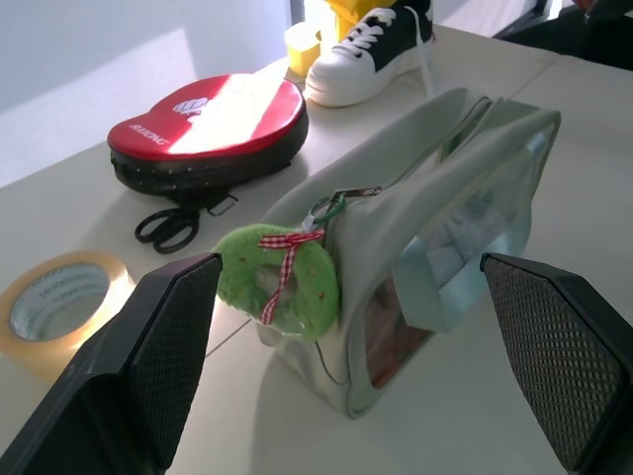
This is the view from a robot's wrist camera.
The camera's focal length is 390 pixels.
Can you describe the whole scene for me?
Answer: Several everyday items sit on a white table, partly lit by bright light. A pale grey-green bag with a plush ring hanging from it stands between the two black gripper fingers. Around it are a roll of tape, black-handled scissors, a red and black padded item, and a black and white shoe.
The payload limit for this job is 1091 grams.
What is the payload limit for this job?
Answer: 1091 grams
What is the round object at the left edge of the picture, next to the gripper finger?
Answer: A roll of tape
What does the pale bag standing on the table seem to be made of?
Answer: Soft fabric or faux leather with clear plastic windows
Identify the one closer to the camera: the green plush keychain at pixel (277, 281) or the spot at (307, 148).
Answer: The green plush keychain at pixel (277, 281)
